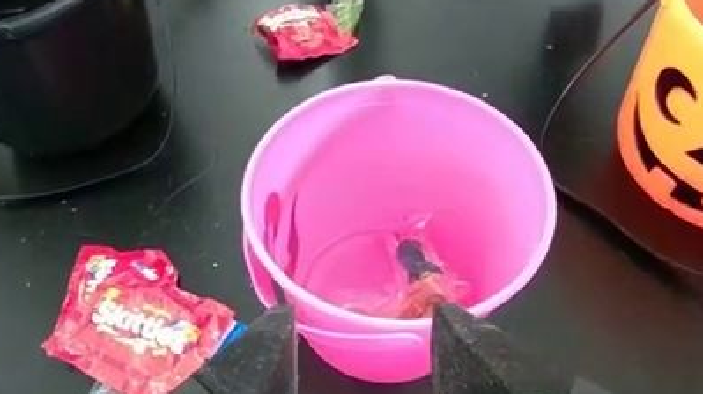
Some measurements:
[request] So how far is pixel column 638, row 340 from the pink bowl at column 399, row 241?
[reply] ~155 millimeters
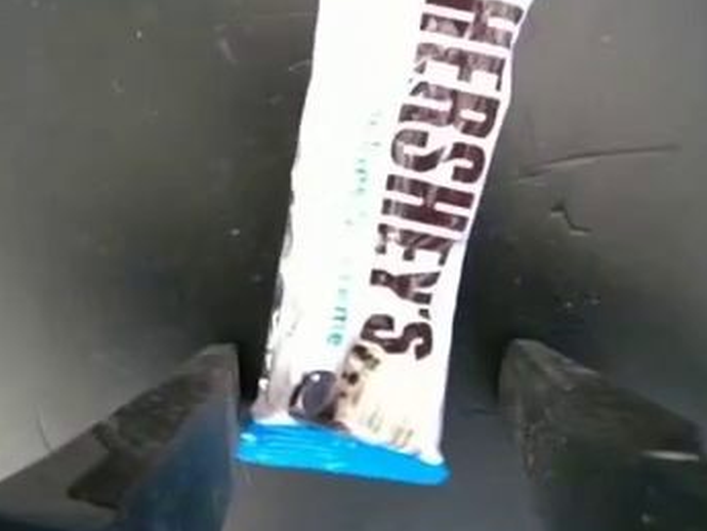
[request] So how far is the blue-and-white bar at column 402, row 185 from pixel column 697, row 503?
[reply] ~52 millimeters
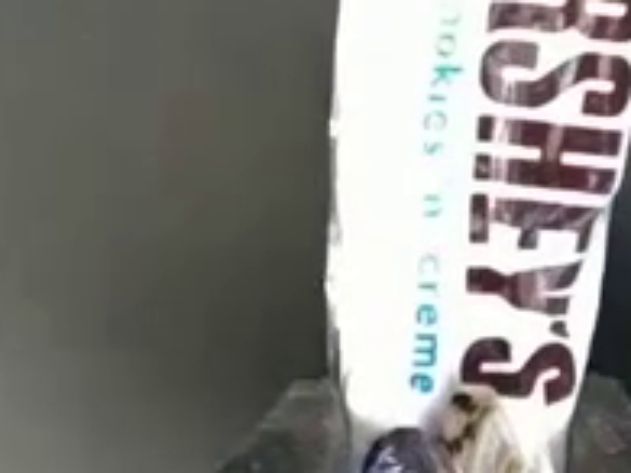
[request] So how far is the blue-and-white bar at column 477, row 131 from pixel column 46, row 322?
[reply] ~63 millimeters
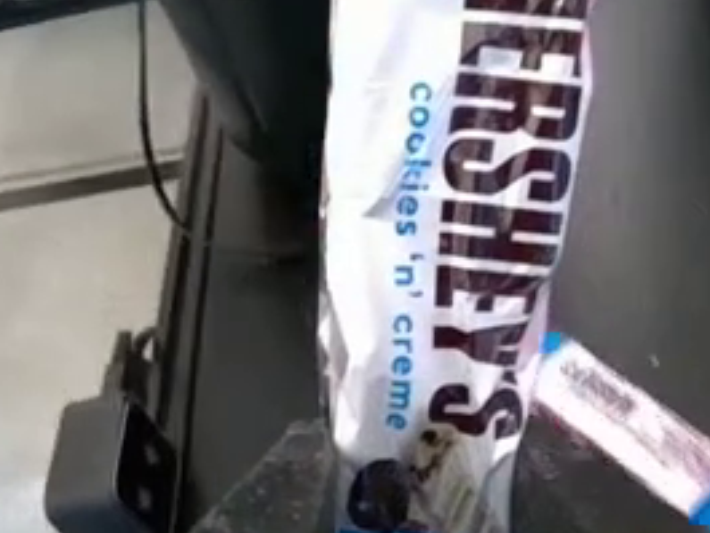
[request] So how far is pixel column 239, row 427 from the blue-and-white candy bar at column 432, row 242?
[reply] ~270 millimeters
